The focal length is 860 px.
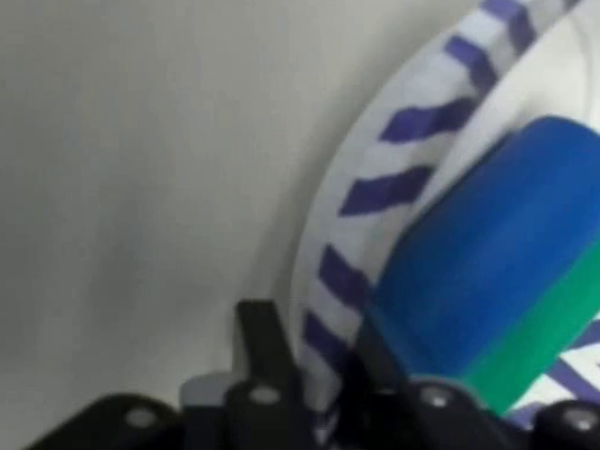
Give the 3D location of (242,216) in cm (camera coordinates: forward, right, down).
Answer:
(17.9, -1.2, -0.2)

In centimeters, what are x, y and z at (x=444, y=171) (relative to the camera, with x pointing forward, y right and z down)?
(19.8, 3.1, -1.1)

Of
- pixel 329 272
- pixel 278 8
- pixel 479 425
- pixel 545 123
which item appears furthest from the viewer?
pixel 545 123

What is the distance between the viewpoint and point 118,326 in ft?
0.529

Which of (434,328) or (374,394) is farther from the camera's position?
(434,328)

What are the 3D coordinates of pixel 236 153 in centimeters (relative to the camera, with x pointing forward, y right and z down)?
(17.4, -1.3, -1.4)

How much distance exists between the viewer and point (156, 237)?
0.164 metres

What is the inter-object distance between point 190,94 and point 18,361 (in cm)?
5.9

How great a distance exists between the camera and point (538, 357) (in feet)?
0.627

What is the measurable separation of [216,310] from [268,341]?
1.28 inches

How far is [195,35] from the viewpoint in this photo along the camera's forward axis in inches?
6.30

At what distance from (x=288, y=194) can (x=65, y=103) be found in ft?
0.197

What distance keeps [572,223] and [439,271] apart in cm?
3.0

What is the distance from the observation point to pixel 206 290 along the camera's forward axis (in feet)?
0.580

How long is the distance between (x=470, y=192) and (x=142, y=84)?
0.076 metres

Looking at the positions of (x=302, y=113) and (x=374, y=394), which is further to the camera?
(x=302, y=113)

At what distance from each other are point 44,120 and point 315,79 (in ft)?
0.216

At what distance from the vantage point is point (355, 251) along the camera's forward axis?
0.496 feet

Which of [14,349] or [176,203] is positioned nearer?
[14,349]

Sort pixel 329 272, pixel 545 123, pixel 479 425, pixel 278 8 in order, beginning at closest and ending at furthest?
pixel 479 425 < pixel 329 272 < pixel 278 8 < pixel 545 123

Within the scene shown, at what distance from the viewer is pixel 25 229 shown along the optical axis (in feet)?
0.465

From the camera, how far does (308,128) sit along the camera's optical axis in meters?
0.188

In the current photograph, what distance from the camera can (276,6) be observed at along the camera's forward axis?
174mm
